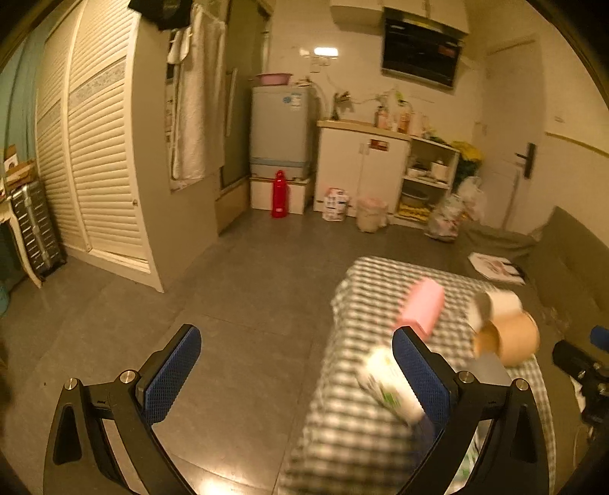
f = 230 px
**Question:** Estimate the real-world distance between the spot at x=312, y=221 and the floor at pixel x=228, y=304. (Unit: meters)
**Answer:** It comes to 1.079 meters.

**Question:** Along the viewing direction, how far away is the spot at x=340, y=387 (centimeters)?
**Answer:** Depth: 23.3 centimeters.

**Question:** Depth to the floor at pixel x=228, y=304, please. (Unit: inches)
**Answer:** Depth: 40.7 inches.

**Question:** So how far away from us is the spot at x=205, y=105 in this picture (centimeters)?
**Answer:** Around 95.3 centimeters.

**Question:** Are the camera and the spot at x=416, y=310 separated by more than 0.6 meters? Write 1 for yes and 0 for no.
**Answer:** 0

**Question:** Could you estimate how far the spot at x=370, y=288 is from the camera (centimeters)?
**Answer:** The camera is 38.7 centimeters from the spot at x=370, y=288.

